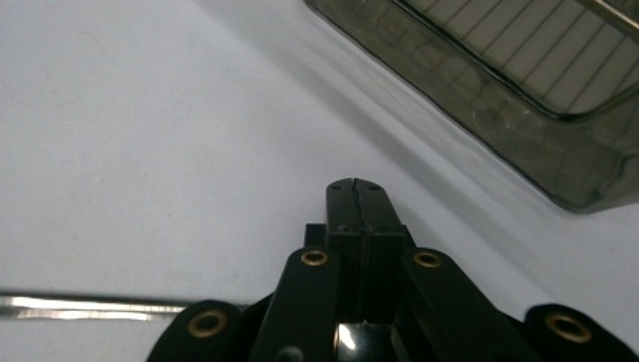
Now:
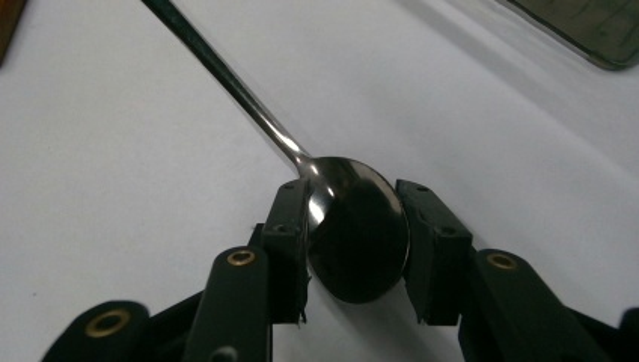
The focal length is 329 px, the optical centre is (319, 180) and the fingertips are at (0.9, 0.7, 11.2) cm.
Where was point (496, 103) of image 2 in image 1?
[463, 255]
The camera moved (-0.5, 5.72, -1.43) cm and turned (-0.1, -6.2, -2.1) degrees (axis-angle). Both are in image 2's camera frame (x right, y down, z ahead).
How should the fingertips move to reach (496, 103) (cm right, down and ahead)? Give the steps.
Match in image 1: (463, 255)
Lens distortion: small
With the camera's turn undone = (463, 255) rotated by (0.1, 6.2, 2.1) degrees = (505, 265)
Disparity in y = 265 - 103 = 162 px
Pixels from centre = 265 - 180 = 85 px
Depth = (focal length * move down - pixels from centre * move ahead) / disparity = (329 * 5.72 - 85 * (-1.43)) / 162 = (1881.88 - (-121.55)) / 162 = 2003.43 / 162 = 12.4 cm
Right of the camera = (x - centre x) * depth / focal length = (496 - 319) * 12.4 / 329 = 6.7 cm
Down from the camera = (y - centre y) * depth / focal length = (103 - 180) * 12.4 / 329 = -2.9 cm
Offset = (right, down, depth) - fingertips = (6.7, -2.9, 12.4) - (0.9, 0.7, 11.2) = (5.8, -3.6, 1.2) cm
Between the fingers? no
